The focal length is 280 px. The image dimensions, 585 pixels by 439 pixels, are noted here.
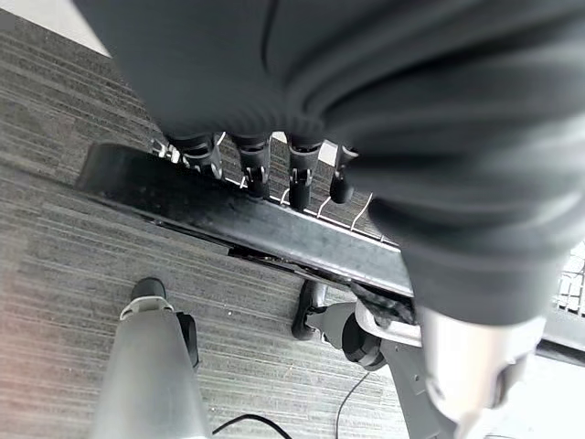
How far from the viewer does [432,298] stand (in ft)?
0.27

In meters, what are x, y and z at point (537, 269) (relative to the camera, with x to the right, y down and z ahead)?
(0.052, 0.007, 0.062)

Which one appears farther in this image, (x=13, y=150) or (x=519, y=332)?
(x=13, y=150)

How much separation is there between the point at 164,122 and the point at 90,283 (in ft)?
2.17

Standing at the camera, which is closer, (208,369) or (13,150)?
(13,150)

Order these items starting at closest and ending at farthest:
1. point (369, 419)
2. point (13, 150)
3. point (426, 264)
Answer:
point (426, 264)
point (13, 150)
point (369, 419)

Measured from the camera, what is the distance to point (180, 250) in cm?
64.9

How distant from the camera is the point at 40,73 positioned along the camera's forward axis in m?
0.54

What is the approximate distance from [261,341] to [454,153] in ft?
2.47

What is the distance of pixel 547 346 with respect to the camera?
0.709 ft

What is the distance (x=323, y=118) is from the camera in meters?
0.07

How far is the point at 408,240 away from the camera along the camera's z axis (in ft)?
0.23

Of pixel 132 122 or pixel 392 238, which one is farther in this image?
pixel 132 122

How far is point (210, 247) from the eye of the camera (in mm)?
670

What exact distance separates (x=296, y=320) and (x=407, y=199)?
28.65 inches

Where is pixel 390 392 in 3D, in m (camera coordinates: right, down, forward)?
(0.294, 0.490, 0.890)

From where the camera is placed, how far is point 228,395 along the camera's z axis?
72.3 centimetres

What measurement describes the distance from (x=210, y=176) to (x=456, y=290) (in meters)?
0.10

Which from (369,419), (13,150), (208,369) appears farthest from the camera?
(369,419)

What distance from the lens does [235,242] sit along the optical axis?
0.13m

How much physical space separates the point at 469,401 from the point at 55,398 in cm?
80.8

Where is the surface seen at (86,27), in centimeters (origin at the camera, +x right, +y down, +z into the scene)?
(-40.9, -40.5, 55.6)

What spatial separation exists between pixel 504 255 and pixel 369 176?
0.108 ft
